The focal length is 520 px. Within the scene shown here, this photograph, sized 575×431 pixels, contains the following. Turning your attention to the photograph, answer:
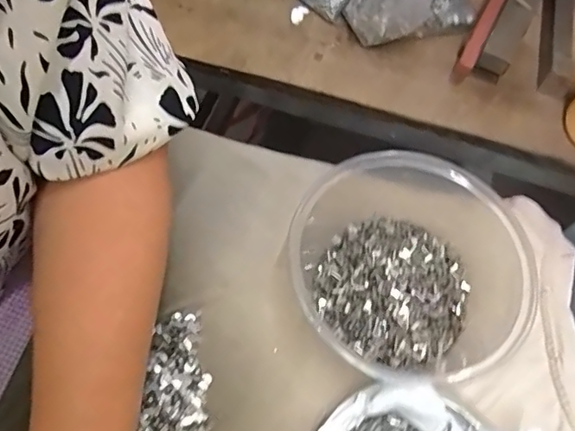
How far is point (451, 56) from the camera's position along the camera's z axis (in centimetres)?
44.0

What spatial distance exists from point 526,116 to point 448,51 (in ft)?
0.287

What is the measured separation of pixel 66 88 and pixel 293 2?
0.274 meters

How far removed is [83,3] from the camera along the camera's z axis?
218mm

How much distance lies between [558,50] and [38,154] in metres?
0.388

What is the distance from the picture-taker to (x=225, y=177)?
1.294 feet

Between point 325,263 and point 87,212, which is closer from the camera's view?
point 87,212

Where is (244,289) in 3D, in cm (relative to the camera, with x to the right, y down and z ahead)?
(-2.9, 5.1, 35.4)

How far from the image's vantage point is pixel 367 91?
40.8 cm

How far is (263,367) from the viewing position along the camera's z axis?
332 mm

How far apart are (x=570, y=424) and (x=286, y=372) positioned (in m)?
0.182

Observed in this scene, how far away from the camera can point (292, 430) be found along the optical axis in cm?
31.7

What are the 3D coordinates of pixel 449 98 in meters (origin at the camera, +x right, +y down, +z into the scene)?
(0.131, -0.095, 0.414)

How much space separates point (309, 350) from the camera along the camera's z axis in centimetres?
33.8

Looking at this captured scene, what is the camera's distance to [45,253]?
268mm

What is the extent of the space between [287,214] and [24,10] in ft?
0.733

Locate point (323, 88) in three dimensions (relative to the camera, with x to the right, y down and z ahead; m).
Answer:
(0.029, -0.101, 0.410)

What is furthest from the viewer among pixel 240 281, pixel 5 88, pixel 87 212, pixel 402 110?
pixel 402 110

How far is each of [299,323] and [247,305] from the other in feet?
0.121

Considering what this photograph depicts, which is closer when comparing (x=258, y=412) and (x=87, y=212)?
(x=87, y=212)

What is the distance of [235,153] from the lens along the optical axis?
40.7 centimetres

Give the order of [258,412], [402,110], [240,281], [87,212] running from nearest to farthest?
[87,212] < [258,412] < [240,281] < [402,110]

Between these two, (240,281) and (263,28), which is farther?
(263,28)
